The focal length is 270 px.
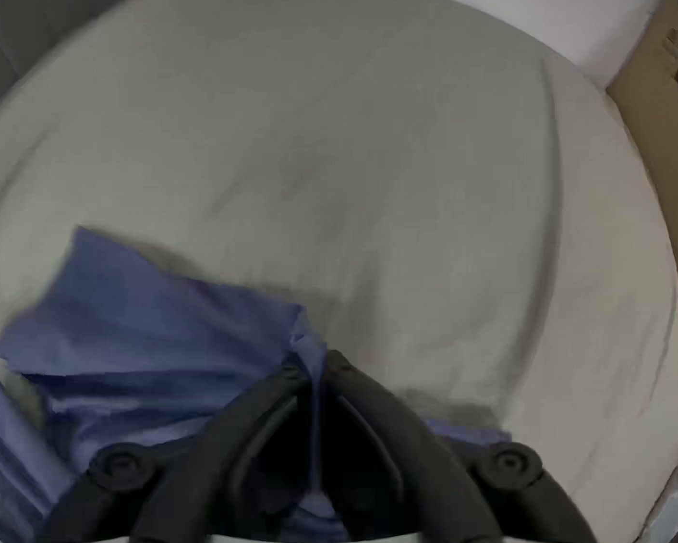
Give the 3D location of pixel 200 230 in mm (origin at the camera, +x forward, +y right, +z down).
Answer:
(154, -86, -24)

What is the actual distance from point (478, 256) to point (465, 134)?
11.5 cm

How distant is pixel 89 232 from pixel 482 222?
11.18 inches

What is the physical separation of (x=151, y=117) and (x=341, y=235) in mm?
205

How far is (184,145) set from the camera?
0.172 m

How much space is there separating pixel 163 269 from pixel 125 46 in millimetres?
420

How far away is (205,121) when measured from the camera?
0.181 m

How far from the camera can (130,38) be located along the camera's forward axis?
0.239m

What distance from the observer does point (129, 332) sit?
0.451 feet

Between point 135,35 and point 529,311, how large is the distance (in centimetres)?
62.9

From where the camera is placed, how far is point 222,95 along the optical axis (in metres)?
0.193

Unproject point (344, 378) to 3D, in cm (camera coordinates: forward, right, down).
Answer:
(8.9, 0.2, 3.6)

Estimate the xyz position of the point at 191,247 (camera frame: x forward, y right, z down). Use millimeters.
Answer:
(150, -90, -13)

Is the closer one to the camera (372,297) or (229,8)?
(372,297)

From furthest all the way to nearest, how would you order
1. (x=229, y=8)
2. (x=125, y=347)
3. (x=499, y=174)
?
(x=229, y=8)
(x=499, y=174)
(x=125, y=347)

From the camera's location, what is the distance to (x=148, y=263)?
14.0 cm

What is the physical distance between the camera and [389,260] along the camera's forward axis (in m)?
0.160

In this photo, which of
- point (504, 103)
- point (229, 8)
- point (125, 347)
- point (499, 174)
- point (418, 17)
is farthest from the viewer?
point (418, 17)

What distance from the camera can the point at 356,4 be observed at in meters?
0.297

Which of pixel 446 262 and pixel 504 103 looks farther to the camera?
pixel 504 103

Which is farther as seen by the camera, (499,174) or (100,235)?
(499,174)

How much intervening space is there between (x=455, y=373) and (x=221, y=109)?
0.258m

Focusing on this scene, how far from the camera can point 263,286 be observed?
0.148m
